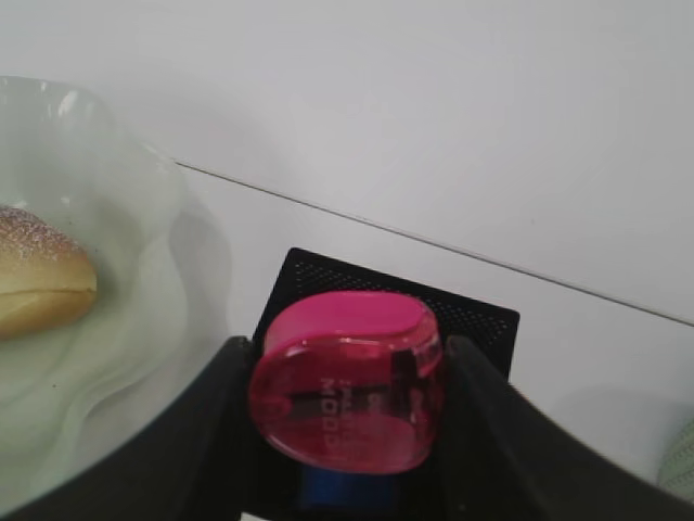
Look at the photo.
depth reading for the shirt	not in the image
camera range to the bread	8.6 inches
